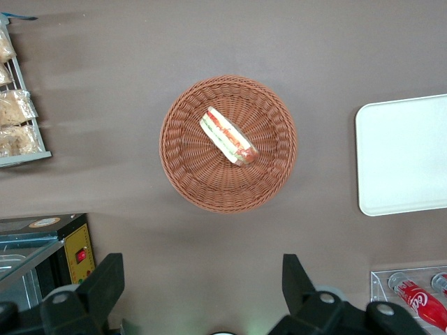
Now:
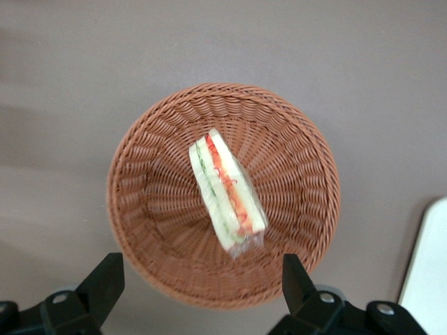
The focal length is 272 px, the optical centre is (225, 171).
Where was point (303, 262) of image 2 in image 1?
[284, 168]
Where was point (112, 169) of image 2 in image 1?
[161, 146]
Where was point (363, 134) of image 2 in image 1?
[301, 82]
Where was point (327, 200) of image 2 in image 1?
[287, 127]
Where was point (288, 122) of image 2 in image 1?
[250, 89]
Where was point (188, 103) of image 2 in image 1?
[191, 96]
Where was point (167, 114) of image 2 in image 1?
[181, 106]
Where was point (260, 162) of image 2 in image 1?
[243, 117]
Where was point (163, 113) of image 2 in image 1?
[179, 106]
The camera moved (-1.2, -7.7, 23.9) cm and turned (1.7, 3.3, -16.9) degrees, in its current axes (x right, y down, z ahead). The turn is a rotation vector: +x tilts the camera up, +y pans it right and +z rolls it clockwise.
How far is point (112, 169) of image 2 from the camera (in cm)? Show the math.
Same point in image 1: (161, 146)
Lens distortion: small
Corrected for the turn = (161, 146) rotated by (-1.7, -3.3, 16.9) degrees = (154, 134)
Parallax in x = 154 - 112 = 42 px
Pixels from centre = 154 - 225 = -71 px
Depth = (focal length · move right - pixels from centre · move ahead) / parallax = (272 · (-1.2) - (-71) · 23.9) / 42 = (-326.4 - (-1696.9)) / 42 = 1370.5 / 42 = 32.6 cm
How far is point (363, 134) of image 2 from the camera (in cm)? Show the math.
Same point in image 1: (301, 82)
Lens distortion: small
Corrected for the turn = (301, 82) rotated by (-1.7, -3.3, 16.9) degrees = (305, 115)
Parallax in x = 305 - 363 = -58 px
Pixels from centre = 305 - 225 = 80 px
Depth = (focal length · move right - pixels from centre · move ahead) / parallax = (272 · (-1.2) - 80 · 23.9) / (-58) = (-326.4 - 1912) / (-58) = -2238.4 / (-58) = 38.6 cm
